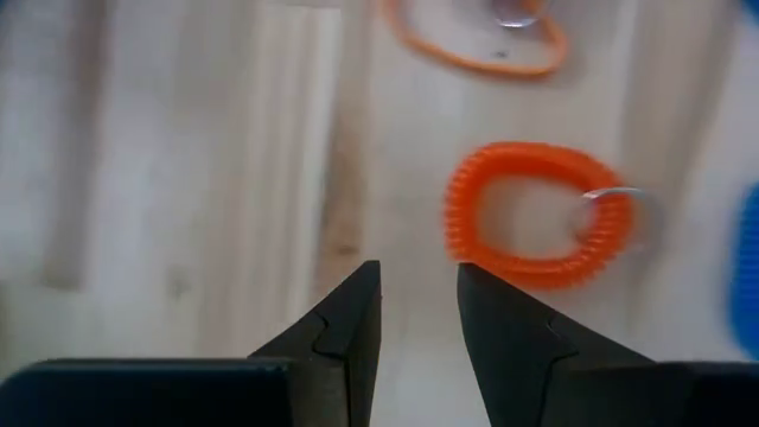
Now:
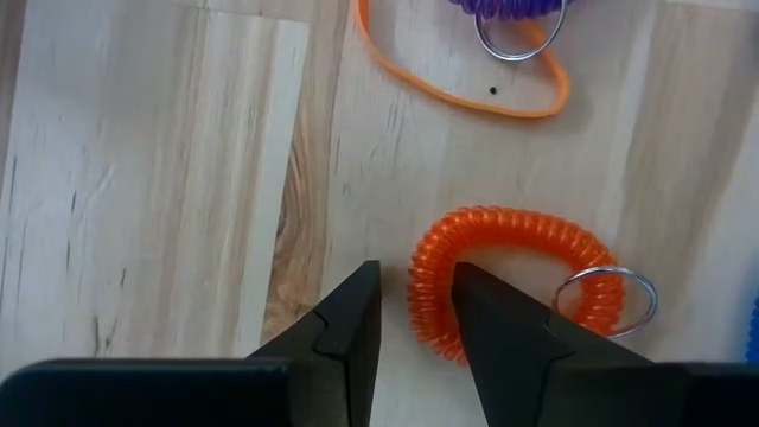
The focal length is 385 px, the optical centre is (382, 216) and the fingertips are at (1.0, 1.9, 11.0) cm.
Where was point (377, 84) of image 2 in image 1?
[404, 60]
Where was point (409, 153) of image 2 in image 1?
[431, 112]
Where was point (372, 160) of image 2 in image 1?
[401, 123]
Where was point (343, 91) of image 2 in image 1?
[374, 65]
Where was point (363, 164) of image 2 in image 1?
[394, 127]
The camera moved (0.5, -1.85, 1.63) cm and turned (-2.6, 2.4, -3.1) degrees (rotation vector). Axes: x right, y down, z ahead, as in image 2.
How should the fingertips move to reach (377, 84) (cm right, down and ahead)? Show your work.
Match in image 1: (404, 60)
Lens distortion: small
Without the rotation = (404, 60) rotated by (2.6, -2.4, 3.1) degrees = (397, 41)
Parallax in y = 41 - 84 = -43 px
Pixels from centre = 41 - 216 = -175 px
Depth = (focal length * move down - pixels from centre * move ahead) / parallax = (385 * (-1.85) - (-175) * 1.63) / (-43) = (-712.25 - (-285.25)) / (-43) = -427 / (-43) = 9.9 cm
Right of the camera = (x - centre x) * depth / focal length = (377 - 382) * 9.9 / 385 = -0.1 cm
Down from the camera = (y - centre y) * depth / focal length = (84 - 216) * 9.9 / 385 = -3.4 cm
Offset = (right, down, depth) - fingertips = (-0.1, -3.4, 9.9) - (1.0, 1.9, 11.0) = (-1.1, -5.3, -1.1) cm
Between the fingers? no
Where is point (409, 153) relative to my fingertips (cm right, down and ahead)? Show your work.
Match in image 1: (431, 112)
Lens distortion: small
Without the rotation = (431, 112) rotated by (2.6, -2.4, 3.1) degrees = (421, 96)
Parallax in y = 96 - 153 = -57 px
Pixels from centre = 96 - 216 = -120 px
Depth = (focal length * move down - pixels from centre * move ahead) / parallax = (385 * (-1.85) - (-120) * 1.63) / (-57) = (-712.25 - (-195.6)) / (-57) = -516.65 / (-57) = 9.1 cm
Right of the camera = (x - centre x) * depth / focal length = (409 - 382) * 9.1 / 385 = 0.6 cm
Down from the camera = (y - centre y) * depth / focal length = (153 - 216) * 9.1 / 385 = -1.5 cm
Offset = (right, down, depth) - fingertips = (0.6, -1.5, 9.1) - (1.0, 1.9, 11.0) = (-0.4, -3.4, -1.9) cm
Between the fingers? no
